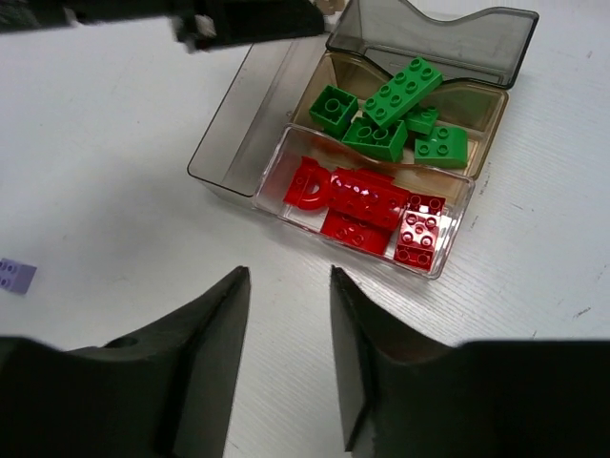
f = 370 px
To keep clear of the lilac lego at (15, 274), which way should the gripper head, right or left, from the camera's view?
right
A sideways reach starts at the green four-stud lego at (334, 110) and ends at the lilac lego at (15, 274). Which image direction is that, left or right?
left
